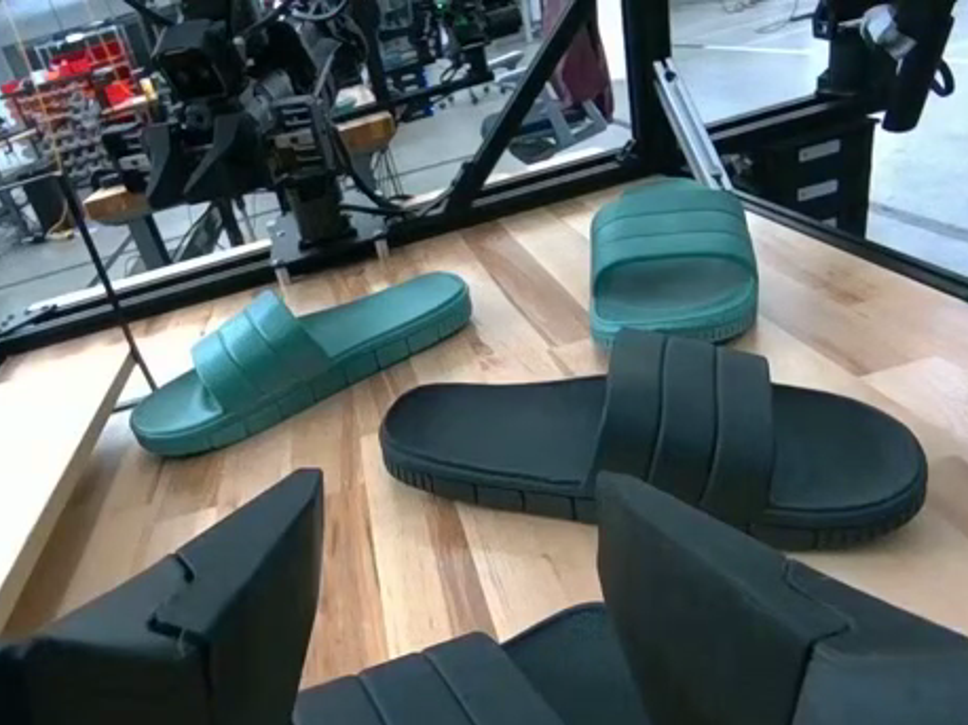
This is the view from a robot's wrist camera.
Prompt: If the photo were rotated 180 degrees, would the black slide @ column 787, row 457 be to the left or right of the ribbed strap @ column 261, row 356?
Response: left

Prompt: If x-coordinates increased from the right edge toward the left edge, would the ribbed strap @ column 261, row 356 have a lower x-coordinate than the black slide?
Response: no

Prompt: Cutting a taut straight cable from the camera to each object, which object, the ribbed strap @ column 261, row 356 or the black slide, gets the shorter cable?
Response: the black slide

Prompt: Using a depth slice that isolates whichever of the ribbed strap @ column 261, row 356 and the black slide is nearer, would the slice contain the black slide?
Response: yes

